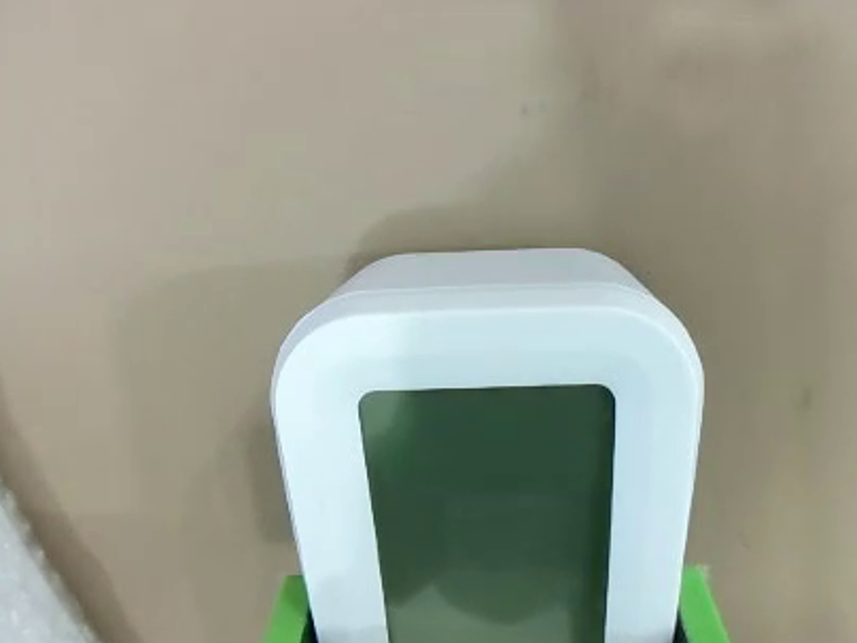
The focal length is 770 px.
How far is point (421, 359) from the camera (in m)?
0.106
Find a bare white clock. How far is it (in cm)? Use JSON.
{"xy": [484, 499], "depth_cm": 11.3}
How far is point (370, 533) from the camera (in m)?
0.115
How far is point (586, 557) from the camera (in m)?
0.116
